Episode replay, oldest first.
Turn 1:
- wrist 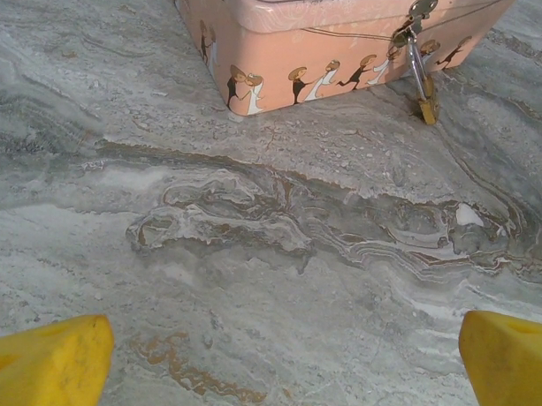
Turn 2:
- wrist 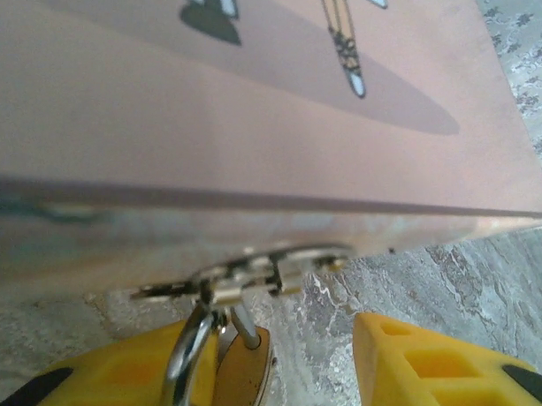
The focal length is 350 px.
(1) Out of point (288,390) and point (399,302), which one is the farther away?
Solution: point (399,302)
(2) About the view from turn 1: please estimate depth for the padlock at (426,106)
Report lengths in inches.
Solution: 10.3
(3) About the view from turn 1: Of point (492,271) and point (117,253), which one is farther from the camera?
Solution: point (492,271)
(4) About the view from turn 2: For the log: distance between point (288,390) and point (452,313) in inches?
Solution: 6.0
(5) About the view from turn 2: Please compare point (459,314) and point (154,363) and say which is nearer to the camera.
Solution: point (154,363)
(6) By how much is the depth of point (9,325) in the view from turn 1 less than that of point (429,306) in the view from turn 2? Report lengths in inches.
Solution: 1.8
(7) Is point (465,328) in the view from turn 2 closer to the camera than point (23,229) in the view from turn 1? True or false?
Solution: False.
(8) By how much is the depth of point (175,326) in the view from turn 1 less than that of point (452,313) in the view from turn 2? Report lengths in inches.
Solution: 2.0
